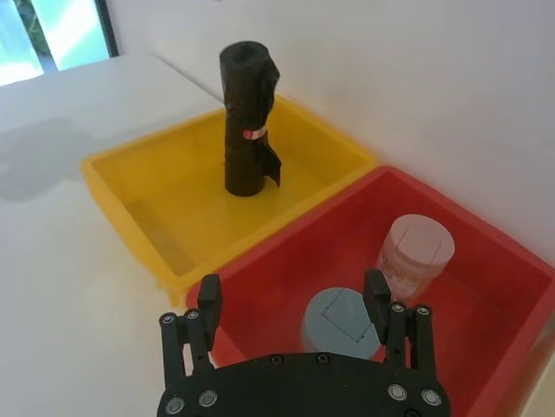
Depth difference? point x=71, y=226 vs. point x=542, y=323. [millimetres] Digits only.
113
If you measured from the camera, how much farther would point x=35, y=49 be than point x=197, y=97, in millimetres? Digits only.
1269
Any idea how far point x=249, y=347 is from point x=542, y=323, in millimetres? Digits only.
214
